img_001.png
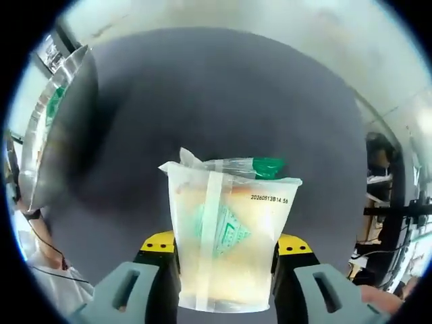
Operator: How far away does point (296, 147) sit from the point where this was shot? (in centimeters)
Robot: 17
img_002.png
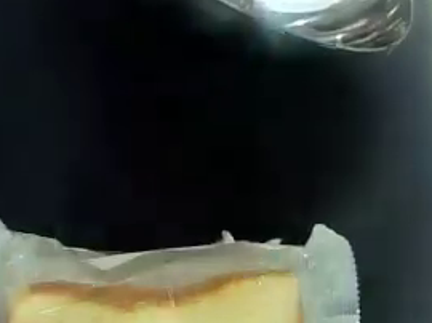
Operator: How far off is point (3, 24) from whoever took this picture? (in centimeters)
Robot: 21
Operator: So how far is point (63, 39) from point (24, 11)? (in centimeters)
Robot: 4
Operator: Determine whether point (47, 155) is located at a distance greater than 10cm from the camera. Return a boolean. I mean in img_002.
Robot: true
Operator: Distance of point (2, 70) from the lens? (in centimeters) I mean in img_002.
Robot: 21
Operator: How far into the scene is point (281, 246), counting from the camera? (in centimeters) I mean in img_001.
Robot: 8
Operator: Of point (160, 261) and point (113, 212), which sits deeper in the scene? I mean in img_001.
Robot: point (113, 212)
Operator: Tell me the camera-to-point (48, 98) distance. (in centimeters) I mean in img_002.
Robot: 22
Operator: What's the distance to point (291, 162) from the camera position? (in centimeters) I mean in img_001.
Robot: 16
